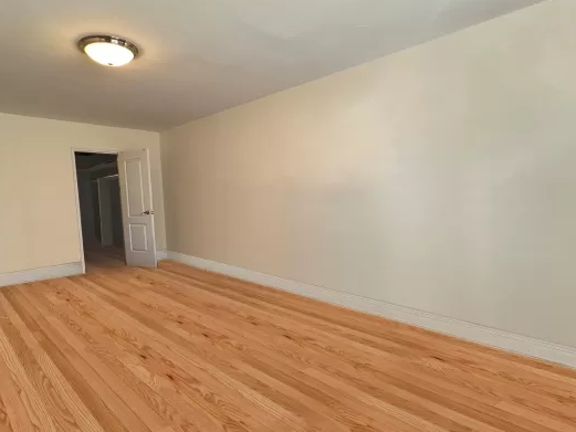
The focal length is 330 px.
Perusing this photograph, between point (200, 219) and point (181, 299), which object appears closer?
point (181, 299)

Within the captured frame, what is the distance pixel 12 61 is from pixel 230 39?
1.95 m

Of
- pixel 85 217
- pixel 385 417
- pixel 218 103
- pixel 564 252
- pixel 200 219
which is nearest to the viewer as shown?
pixel 385 417

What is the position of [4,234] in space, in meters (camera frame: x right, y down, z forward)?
(-4.00, 0.26, 4.18)

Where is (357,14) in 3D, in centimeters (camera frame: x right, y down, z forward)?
(46, -140, 243)

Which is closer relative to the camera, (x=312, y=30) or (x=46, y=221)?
(x=312, y=30)

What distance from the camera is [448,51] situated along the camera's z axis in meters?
2.85

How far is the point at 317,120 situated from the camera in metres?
3.67

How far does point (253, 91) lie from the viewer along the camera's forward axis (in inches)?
155

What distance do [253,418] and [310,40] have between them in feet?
8.81

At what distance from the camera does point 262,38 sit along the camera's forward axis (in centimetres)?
262

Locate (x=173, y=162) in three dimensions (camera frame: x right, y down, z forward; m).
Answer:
(-2.09, -0.95, 5.77)

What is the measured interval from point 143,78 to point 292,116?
1.67 meters

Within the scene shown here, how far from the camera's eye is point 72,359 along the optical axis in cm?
220

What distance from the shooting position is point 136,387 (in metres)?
1.93

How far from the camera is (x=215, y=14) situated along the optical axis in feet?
7.33

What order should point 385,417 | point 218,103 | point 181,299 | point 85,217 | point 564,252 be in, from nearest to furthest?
point 385,417 → point 564,252 → point 181,299 → point 218,103 → point 85,217

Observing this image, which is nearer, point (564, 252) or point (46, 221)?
point (564, 252)

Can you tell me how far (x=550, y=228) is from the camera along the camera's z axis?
2.53 meters

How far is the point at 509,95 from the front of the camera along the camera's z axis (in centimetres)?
261

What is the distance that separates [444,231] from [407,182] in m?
0.51

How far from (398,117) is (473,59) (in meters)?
0.64

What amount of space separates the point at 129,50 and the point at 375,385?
2976 mm
